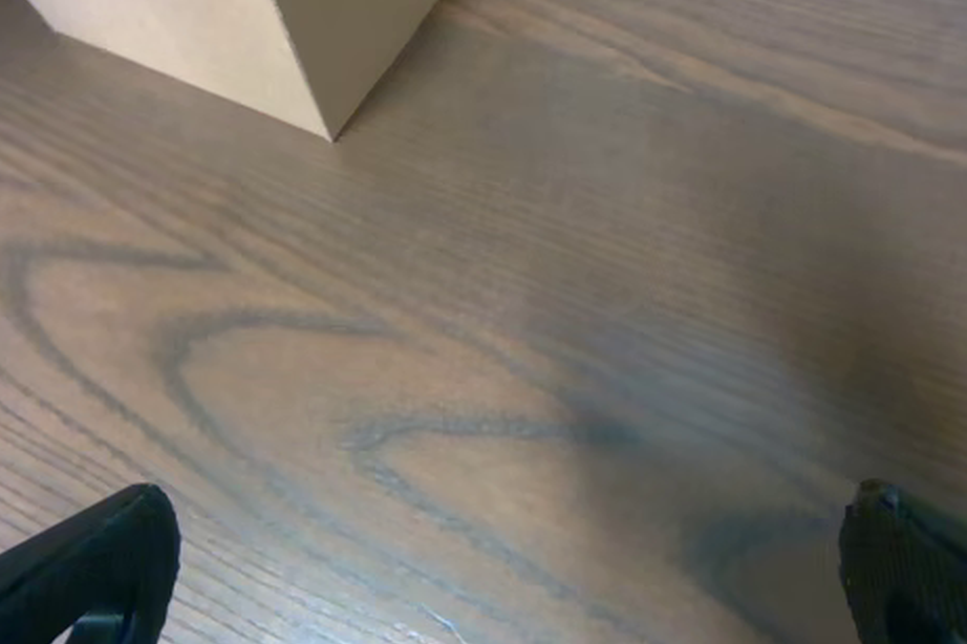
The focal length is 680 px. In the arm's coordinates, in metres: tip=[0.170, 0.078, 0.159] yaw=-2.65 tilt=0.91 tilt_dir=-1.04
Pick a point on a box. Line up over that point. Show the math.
Box: pixel (284, 36)
Spot straight below the gripper: (524, 603)
Error right in the picture ≈ -0.096 m
Error up in the picture ≈ 0.204 m
Picture right, in the arm's axes = (cos(yaw), sin(yaw)) = (cos(-2.65), sin(-2.65)) = (-0.882, -0.472)
Picture up, in the arm's axes = (-sin(yaw), cos(yaw)) = (0.472, -0.882)
Move = error right × picture right + error up × picture up = -0.096 × (-0.882, -0.472) + 0.204 × (0.472, -0.882) = (0.181, -0.135) m
Target = tip + move = (0.170, 0.078) + (0.181, -0.135) = (0.351, -0.057) m
Length of the move = √(0.181² + (-0.135)²) = 0.226 m
Lined up to begin with (within 0.02 m)? 0.226 ≥ 0.02, so no
